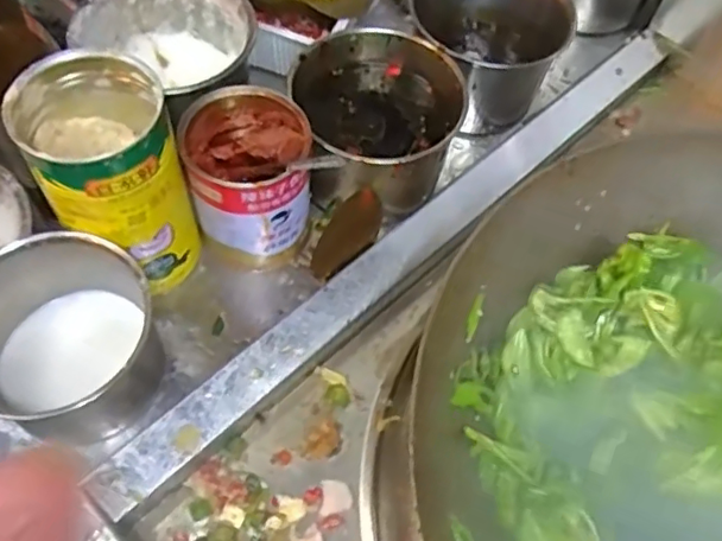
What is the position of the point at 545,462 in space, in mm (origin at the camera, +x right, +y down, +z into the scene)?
(132, 137, 480)

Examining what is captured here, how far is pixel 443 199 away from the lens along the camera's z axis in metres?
0.65

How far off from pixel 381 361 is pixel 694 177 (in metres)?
0.30

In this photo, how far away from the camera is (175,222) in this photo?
0.55m

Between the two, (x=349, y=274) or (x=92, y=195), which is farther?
(x=349, y=274)

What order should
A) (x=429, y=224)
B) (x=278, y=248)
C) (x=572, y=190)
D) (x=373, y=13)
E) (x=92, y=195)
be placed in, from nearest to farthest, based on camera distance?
1. (x=92, y=195)
2. (x=572, y=190)
3. (x=278, y=248)
4. (x=429, y=224)
5. (x=373, y=13)

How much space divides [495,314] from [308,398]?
0.607 feet

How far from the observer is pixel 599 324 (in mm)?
495

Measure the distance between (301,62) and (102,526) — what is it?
0.40m

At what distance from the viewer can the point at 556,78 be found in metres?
0.73

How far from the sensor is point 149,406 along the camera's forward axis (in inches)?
20.96

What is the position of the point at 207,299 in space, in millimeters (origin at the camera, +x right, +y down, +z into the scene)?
(-133, 25, 581)

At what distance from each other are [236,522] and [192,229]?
239 millimetres

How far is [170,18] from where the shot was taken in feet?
2.15

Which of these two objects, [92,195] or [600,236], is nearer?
[92,195]

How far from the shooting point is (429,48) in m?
0.60

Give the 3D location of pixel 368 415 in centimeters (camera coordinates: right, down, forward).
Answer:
(0.7, 12.4, 57.3)

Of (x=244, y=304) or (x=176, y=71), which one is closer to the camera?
(x=244, y=304)

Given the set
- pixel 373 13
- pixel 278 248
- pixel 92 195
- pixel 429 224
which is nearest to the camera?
pixel 92 195

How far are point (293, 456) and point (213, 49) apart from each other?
414 millimetres

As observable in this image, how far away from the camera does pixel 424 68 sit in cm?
59.8

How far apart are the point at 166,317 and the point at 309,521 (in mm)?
205

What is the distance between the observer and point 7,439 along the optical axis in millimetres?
525
